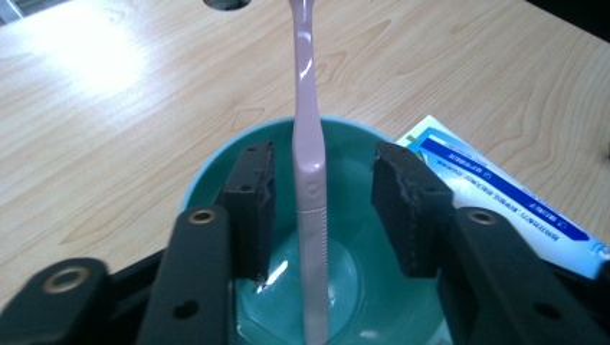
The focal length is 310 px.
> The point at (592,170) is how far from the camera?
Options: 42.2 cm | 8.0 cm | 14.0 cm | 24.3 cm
24.3 cm
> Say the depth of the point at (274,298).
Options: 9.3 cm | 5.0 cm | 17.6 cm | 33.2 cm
17.6 cm
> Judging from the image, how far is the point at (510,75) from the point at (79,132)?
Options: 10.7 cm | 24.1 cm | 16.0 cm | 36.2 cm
36.2 cm
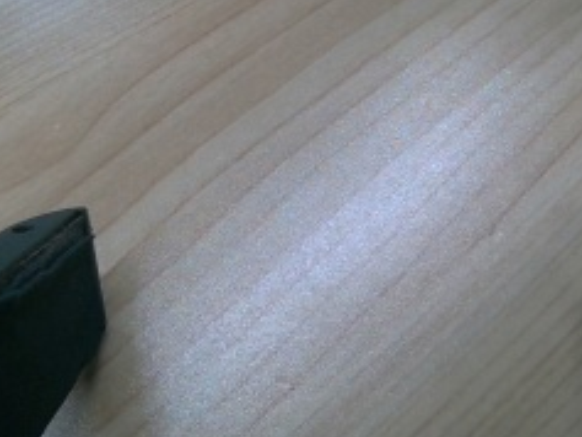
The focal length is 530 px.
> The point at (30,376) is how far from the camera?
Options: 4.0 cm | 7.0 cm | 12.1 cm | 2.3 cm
7.0 cm
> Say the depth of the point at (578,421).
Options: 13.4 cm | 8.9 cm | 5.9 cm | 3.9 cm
8.9 cm
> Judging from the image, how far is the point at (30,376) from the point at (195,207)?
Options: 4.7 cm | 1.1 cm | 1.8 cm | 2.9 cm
4.7 cm
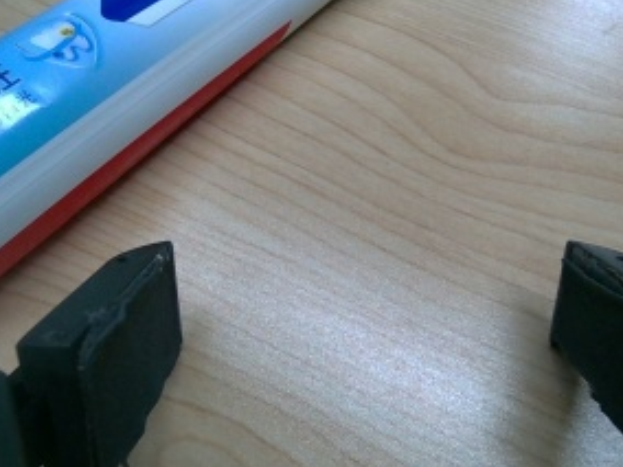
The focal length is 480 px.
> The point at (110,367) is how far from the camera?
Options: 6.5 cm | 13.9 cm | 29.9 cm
6.5 cm
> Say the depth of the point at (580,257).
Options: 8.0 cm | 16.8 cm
8.0 cm
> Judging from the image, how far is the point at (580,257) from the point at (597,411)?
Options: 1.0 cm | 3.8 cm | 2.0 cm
3.8 cm
